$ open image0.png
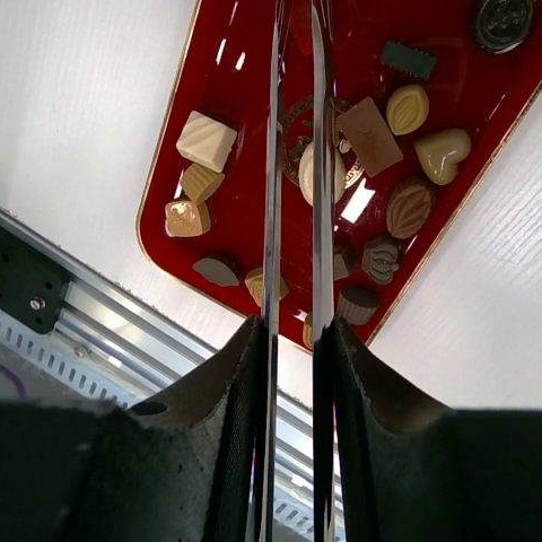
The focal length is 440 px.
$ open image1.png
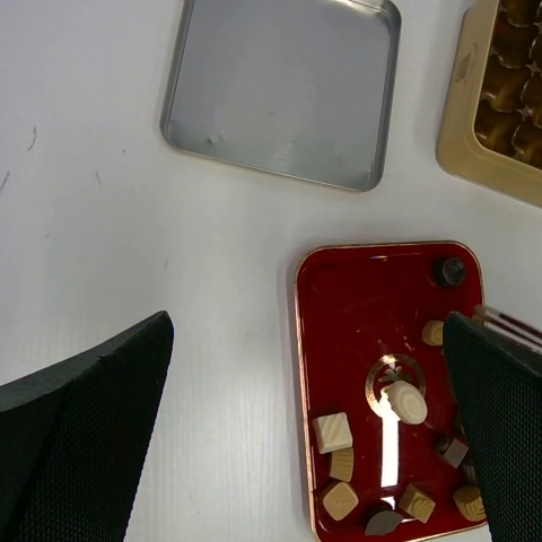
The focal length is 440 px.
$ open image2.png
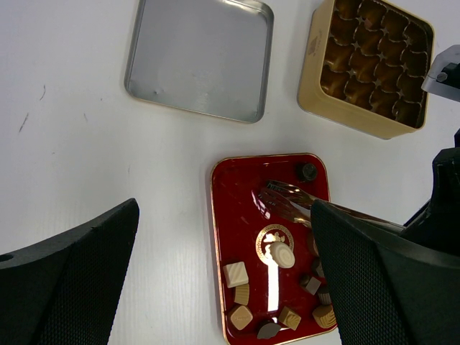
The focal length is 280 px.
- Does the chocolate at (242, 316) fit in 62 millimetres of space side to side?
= yes
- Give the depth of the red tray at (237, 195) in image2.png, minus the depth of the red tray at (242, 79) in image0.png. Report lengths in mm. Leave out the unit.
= 129
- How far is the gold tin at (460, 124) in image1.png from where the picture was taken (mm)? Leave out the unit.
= 374
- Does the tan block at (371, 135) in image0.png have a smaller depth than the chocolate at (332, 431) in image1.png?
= yes
